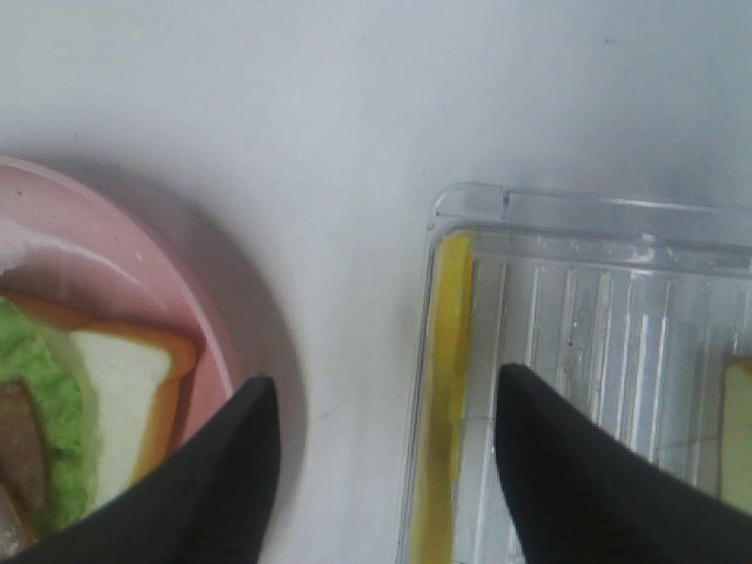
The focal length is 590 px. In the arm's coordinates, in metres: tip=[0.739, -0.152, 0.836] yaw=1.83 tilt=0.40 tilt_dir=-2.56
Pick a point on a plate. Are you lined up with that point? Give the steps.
Plate: at (74, 252)
Spot straight below the gripper: (403, 353)
Offset right in the image ≈ -0.118 m
Offset up in the image ≈ 0.034 m
Image right, in the arm's axes = (cos(yaw), sin(yaw)) = (cos(1.83), sin(1.83)) = (-0.256, 0.967)
Image up, in the arm's axes = (-sin(yaw), cos(yaw)) = (-0.967, -0.256)
Move = offset right × image right + offset up × image up = -0.118 × (-0.256, 0.967) + 0.034 × (-0.967, -0.256) = (-0.003, -0.123) m
New position = tip + move = (0.739, -0.152) + (-0.003, -0.123) = (0.736, -0.275) m
Distance to move = √((-0.003)² + (-0.123)²) = 0.123 m
Lined up (within 0.02 m)? 0.123 ≥ 0.02, so no
